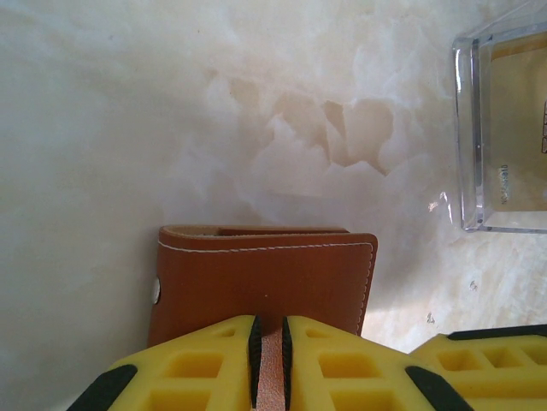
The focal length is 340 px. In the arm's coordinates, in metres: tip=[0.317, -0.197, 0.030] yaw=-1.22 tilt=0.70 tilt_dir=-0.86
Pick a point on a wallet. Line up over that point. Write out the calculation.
Wallet: pixel (264, 273)
Spot straight below the gripper: (265, 327)
Gap right in the picture ~ 0.000 m
Gap up in the picture ~ 0.016 m
Picture right, in the arm's axes = (cos(yaw), sin(yaw)) = (cos(-1.22), sin(-1.22)) = (0.344, -0.939)
Picture up, in the arm's axes = (-sin(yaw), cos(yaw)) = (0.939, 0.344)
Move = gap right * picture right + gap up * picture up = 0.000 * (0.344, -0.939) + 0.016 * (0.939, 0.344) = (0.015, 0.006) m
Goal = tip + move = (0.317, -0.197) + (0.015, 0.006) = (0.332, -0.191) m
Distance to move = sqrt(0.015**2 + 0.006**2) = 0.016 m
Lined up before moving (within 0.02 m)? 0.016 < 0.02, so yes
